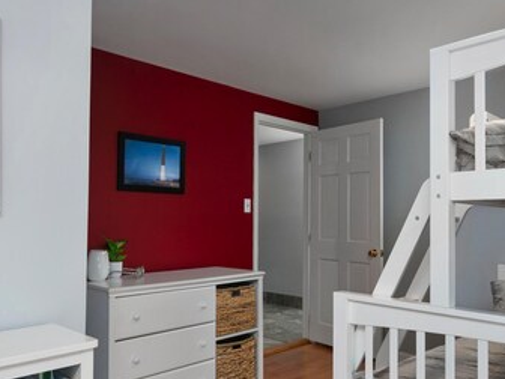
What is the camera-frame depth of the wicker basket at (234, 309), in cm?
297.7
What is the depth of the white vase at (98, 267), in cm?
263.5
